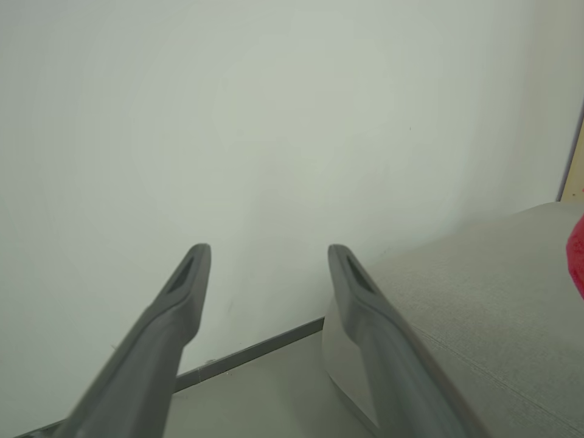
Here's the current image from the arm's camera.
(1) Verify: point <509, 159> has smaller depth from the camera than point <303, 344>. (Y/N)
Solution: N.
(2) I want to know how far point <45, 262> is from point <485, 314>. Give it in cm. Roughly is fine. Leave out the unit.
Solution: 77
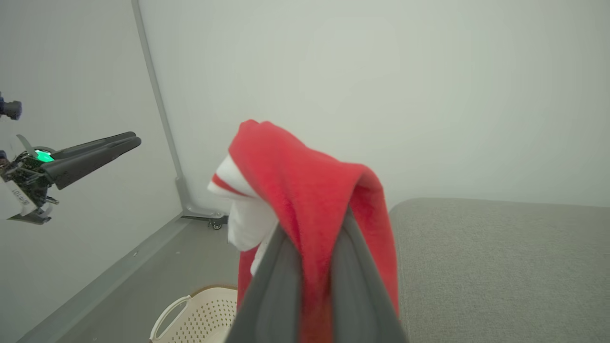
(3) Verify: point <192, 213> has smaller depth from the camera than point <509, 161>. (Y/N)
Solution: N.
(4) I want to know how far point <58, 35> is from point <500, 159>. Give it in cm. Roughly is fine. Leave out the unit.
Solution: 139
